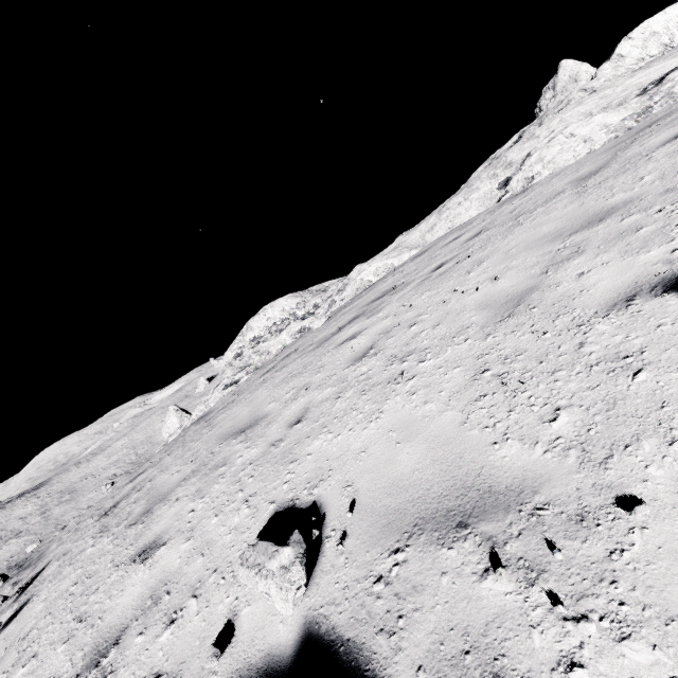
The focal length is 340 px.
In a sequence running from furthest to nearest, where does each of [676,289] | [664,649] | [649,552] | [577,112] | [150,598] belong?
[577,112] → [150,598] → [676,289] → [649,552] → [664,649]

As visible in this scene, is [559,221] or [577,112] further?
[577,112]

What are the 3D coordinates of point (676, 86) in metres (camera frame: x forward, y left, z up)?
(6.91, -6.88, 5.15)

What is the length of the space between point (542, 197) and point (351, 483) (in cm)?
670

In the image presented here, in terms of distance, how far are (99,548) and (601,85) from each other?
2056 centimetres

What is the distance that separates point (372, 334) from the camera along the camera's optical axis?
224 inches

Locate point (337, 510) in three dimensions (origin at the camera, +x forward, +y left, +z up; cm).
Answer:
(284, 1, -144)

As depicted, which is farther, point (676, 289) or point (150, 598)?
point (150, 598)

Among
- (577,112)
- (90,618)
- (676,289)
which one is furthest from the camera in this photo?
(577,112)

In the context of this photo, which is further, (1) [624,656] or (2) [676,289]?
(2) [676,289]

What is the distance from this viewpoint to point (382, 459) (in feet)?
9.96

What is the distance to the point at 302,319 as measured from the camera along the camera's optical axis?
12.6m

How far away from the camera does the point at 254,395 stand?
6.91 meters

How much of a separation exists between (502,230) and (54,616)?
28.7 ft

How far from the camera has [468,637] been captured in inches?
64.8

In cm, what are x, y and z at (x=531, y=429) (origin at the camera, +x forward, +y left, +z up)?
(239, -135, -64)

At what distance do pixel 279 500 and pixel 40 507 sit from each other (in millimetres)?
71954

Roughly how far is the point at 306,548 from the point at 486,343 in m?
2.56

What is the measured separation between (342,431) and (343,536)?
1.31 metres

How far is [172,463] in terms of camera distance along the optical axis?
21.2 ft

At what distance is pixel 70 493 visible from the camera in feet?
173

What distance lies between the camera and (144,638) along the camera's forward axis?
293cm

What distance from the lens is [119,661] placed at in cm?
288
